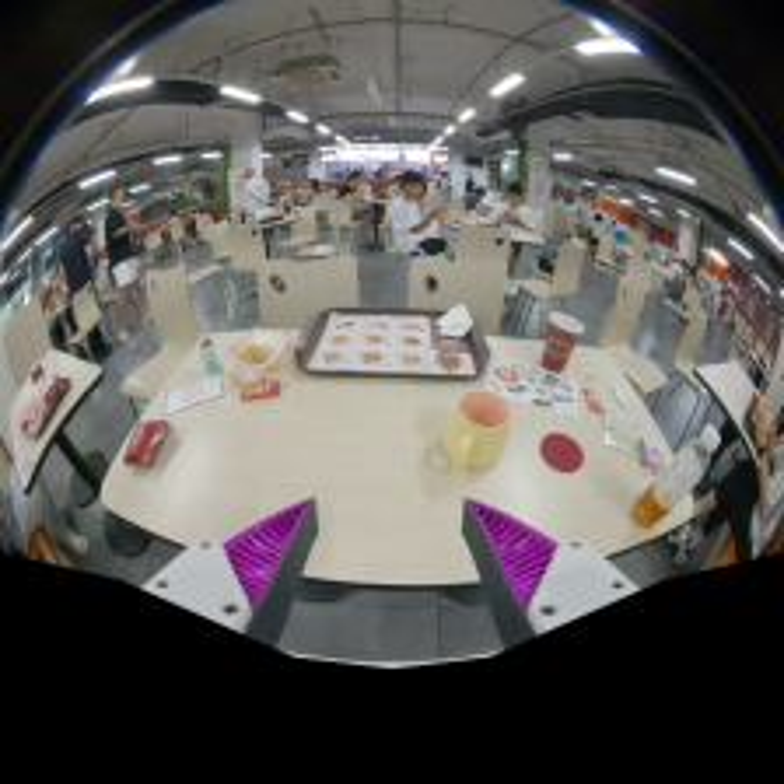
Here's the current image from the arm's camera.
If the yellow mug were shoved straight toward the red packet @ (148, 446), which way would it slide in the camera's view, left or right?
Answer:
left
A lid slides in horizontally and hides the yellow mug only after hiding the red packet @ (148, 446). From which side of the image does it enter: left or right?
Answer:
left
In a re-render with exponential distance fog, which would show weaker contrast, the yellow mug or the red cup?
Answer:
the red cup
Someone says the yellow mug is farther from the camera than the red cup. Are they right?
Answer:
no
